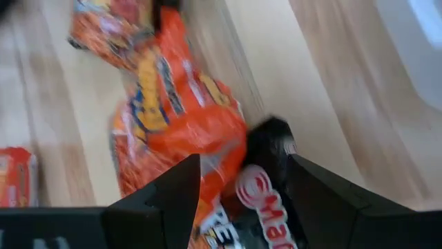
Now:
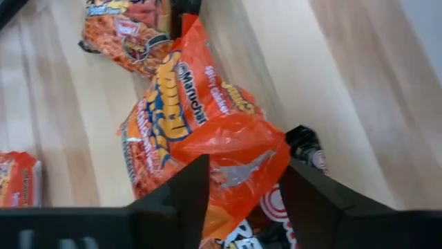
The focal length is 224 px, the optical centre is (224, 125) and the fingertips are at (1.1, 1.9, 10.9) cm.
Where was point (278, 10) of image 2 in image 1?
[257, 4]
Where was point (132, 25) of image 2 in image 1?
[115, 22]
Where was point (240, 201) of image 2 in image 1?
[213, 189]
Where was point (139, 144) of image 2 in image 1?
[123, 137]
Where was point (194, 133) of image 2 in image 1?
[171, 127]
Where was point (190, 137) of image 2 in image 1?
[168, 130]
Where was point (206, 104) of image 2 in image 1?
[184, 97]
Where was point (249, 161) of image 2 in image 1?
[220, 151]
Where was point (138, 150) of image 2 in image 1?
[122, 142]
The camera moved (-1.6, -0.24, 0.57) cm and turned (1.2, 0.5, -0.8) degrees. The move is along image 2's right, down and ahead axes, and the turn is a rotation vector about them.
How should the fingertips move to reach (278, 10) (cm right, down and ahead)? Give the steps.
Same point in image 1: (257, 4)
Lens distortion: small
Without the rotation = (257, 4) rotated by (-1.2, -0.5, 0.8) degrees = (256, 11)
Disparity in x = 256 - 278 = -22 px
Pixels from centre = 256 - 224 = 32 px
Depth = (focal length × move right - pixels from centre × move ahead) / disparity = (224 × (-1.6) - 32 × 0.57) / (-22) = (-358.4 - 18.24) / (-22) = -376.64 / (-22) = 17.1 cm
Right of the camera = (x - centre x) × depth / focal length = (278 - 224) × 17.1 / 224 = 4.1 cm
Down from the camera = (y - centre y) × depth / focal length = (10 - 125) × 17.1 / 224 = -8.8 cm
Offset = (right, down, depth) - fingertips = (4.1, -8.8, 17.1) - (1.1, 1.9, 10.9) = (3.0, -10.7, 6.2) cm
Is that point where the fingertips would close? no
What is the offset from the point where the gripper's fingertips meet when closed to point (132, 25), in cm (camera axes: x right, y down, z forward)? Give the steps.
Same point in image 1: (115, 22)
Lens distortion: small
Without the rotation = (115, 22) rotated by (-1.2, -0.5, 0.8) degrees = (115, 26)
Disparity in x = 115 - 132 = -17 px
Pixels from centre = 115 - 224 = -109 px
Depth = (focal length × move right - pixels from centre × move ahead) / disparity = (224 × (-1.6) - (-109) × 0.57) / (-17) = (-358.4 - (-62.13)) / (-17) = -296.27 / (-17) = 17.4 cm
Right of the camera = (x - centre x) × depth / focal length = (132 - 224) × 17.4 / 224 = -7.1 cm
Down from the camera = (y - centre y) × depth / focal length = (25 - 125) × 17.4 / 224 = -7.8 cm
Offset = (right, down, depth) - fingertips = (-7.1, -7.8, 17.4) - (1.1, 1.9, 10.9) = (-8.2, -9.7, 6.5) cm
Is that point where the fingertips would close? no
